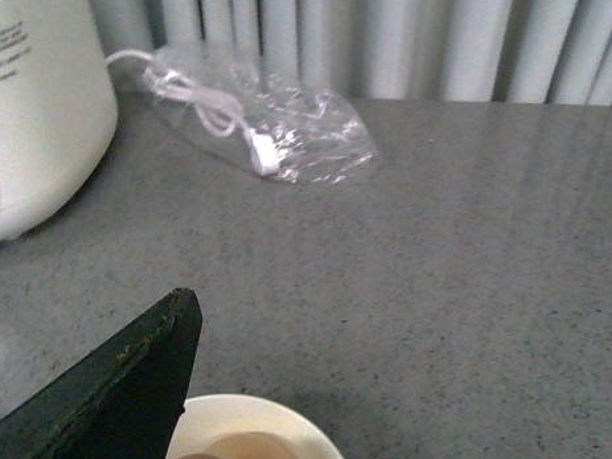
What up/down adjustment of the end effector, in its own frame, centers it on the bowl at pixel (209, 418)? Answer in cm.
Go 13.3 cm down.
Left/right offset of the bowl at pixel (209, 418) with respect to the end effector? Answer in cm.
Maybe 7.4 cm left.
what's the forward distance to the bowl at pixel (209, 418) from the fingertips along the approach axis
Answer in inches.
Approximately 2.8 in.
